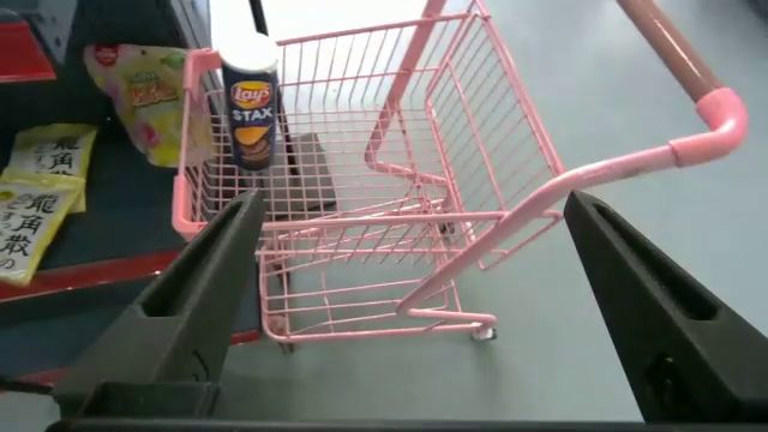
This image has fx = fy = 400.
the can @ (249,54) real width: 0.064 m.
